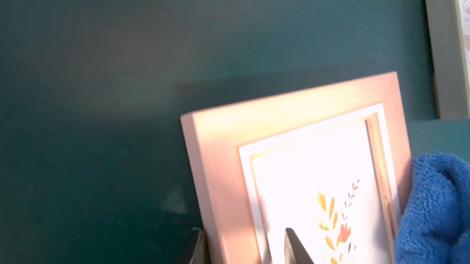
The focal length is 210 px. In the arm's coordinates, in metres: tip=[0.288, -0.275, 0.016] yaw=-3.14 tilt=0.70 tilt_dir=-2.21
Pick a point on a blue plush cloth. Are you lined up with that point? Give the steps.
Blue plush cloth: at (465, 239)
Going straight down, the gripper lands at: (245, 222)
Gap right in the picture ≈ 0.125 m
Gap up in the picture ≈ -0.021 m
Picture right, in the arm's axes = (cos(yaw), sin(yaw)) = (cos(-3.14), sin(-3.14)) = (-1.000, -0.002)
Picture up, in the arm's axes = (-sin(yaw), cos(yaw)) = (0.002, -1.000)
Move = gap right * picture right + gap up * picture up = 0.125 * (-1.000, -0.002) + (-0.021) * (0.002, -1.000) = (-0.125, 0.021) m
Goal = tip + move = (0.288, -0.275) + (-0.125, 0.021) = (0.163, -0.254) m
Length of the move = sqrt((-0.125)^2 + 0.021^2) = 0.127 m
Lined up (within 0.02 m)? 0.127 >= 0.02, so no
